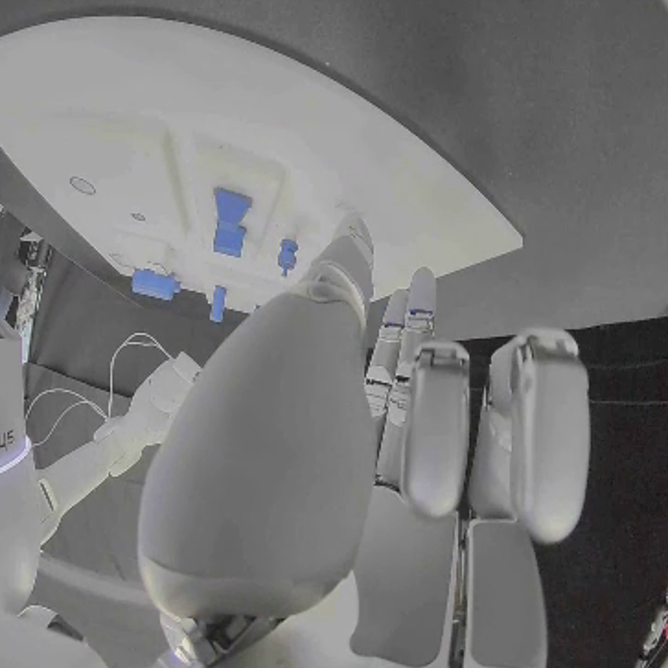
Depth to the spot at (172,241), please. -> 219 millimeters
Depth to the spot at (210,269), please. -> 270 millimeters
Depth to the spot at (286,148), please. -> 114 millimeters
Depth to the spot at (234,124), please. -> 99 millimeters
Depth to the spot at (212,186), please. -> 131 millimeters
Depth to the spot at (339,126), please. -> 100 millimeters
